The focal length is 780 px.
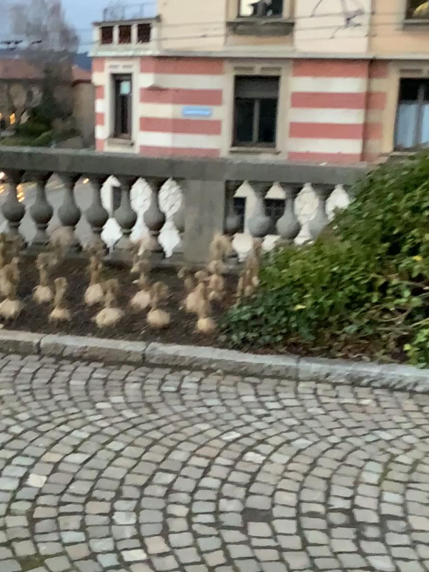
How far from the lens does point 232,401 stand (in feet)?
13.9

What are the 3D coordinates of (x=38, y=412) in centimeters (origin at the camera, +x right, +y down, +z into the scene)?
(-90, 65, 397)

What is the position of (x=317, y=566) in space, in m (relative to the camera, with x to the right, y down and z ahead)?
(0.36, 0.99, 2.78)

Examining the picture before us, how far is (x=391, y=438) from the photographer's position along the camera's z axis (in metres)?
3.86

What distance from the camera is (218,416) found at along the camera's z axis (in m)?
4.05

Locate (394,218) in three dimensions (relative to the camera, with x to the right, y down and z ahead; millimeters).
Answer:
(1113, -420, 4822)

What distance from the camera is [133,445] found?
3678 mm

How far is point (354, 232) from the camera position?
16.0 feet

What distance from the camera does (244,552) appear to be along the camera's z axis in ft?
9.33

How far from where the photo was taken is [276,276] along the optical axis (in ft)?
16.1

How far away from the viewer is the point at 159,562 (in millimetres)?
2741

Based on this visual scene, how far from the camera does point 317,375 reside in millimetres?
4664
